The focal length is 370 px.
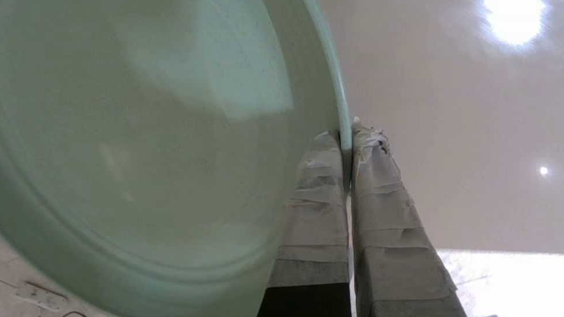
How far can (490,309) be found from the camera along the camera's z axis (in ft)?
4.580

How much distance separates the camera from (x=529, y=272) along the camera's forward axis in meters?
1.300

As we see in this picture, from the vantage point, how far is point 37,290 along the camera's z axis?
1.583m

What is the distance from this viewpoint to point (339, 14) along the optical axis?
45.1 cm

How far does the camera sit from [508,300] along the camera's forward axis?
136.9cm

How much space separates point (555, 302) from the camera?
1.347 metres

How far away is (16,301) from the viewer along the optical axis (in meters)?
1.631

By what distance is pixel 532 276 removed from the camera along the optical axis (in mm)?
1307

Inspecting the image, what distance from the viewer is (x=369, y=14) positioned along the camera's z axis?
1.407 ft
